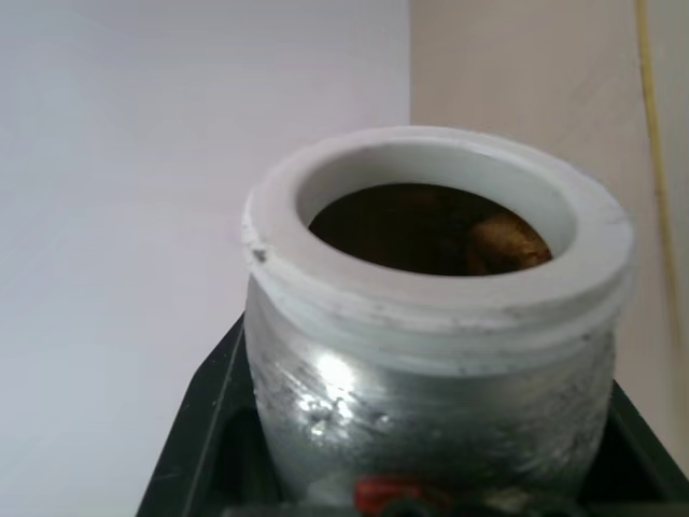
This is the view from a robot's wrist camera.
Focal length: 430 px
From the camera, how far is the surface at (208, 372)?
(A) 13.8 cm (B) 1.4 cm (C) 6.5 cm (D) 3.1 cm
(C) 6.5 cm
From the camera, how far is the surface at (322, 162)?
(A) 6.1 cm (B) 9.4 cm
(A) 6.1 cm
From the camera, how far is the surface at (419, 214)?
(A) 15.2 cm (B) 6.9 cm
(B) 6.9 cm
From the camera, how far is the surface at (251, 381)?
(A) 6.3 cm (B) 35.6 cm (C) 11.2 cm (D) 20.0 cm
(A) 6.3 cm
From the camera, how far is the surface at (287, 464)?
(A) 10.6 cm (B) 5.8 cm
(B) 5.8 cm
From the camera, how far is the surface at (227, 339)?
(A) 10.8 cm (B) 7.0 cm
(B) 7.0 cm
